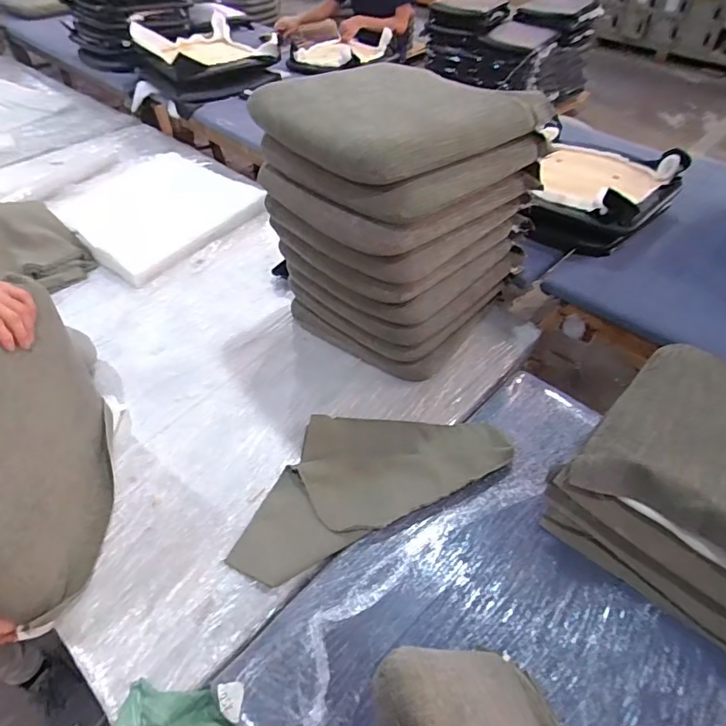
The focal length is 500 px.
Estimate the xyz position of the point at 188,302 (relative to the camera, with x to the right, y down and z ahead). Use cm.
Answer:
(-47.7, -16.7, 135.1)

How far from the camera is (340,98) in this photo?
929mm

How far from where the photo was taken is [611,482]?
0.81 meters

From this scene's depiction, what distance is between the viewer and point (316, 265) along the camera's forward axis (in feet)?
3.62

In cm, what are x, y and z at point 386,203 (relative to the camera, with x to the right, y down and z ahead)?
(3.9, -26.3, 81.3)

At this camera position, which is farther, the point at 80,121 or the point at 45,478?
the point at 80,121

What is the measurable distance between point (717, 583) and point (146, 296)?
1.38 m

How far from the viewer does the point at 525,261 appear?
1.20 meters

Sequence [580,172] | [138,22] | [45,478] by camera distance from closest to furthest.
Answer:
[45,478] < [580,172] < [138,22]

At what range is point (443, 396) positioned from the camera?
44.27 inches

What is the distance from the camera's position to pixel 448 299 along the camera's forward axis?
1.05 meters

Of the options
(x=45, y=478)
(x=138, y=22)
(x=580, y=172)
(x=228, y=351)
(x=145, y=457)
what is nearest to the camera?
(x=45, y=478)

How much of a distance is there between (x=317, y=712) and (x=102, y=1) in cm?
261.4

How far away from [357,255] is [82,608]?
0.77 metres

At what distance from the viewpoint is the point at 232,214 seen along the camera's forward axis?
5.262 feet

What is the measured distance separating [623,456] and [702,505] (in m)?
0.13

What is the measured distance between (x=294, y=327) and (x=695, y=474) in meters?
0.91

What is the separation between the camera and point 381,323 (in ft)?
3.54

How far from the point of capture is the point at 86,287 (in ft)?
4.47

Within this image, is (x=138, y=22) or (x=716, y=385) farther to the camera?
(x=138, y=22)

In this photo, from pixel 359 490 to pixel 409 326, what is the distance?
1.145 ft

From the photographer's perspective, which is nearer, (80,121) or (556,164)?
(556,164)

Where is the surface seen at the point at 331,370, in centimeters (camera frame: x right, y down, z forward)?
(-7.5, 1.7, 118.4)
